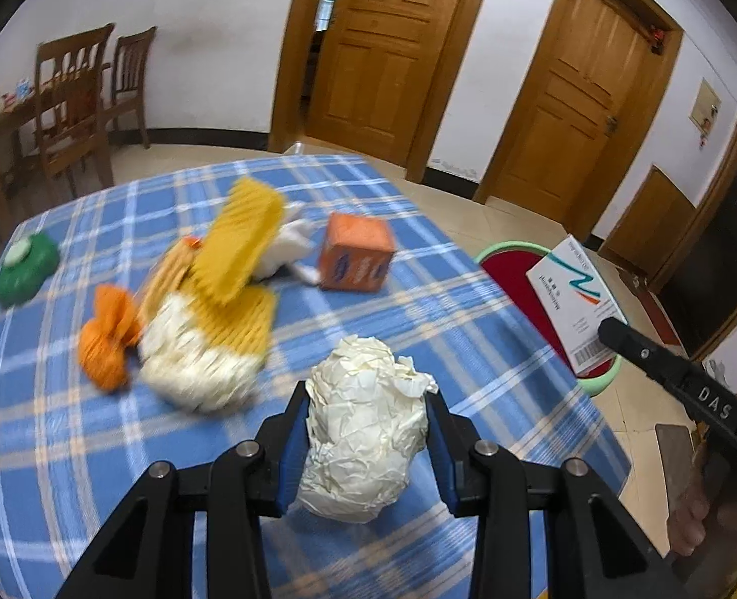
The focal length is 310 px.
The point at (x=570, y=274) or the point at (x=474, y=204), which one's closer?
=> the point at (x=570, y=274)
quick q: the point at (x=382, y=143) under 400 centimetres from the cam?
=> yes
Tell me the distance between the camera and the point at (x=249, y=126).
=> 163 centimetres
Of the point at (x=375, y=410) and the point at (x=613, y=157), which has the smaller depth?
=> the point at (x=375, y=410)
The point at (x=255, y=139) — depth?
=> 169 centimetres
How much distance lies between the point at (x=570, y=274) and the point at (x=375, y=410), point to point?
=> 18 centimetres
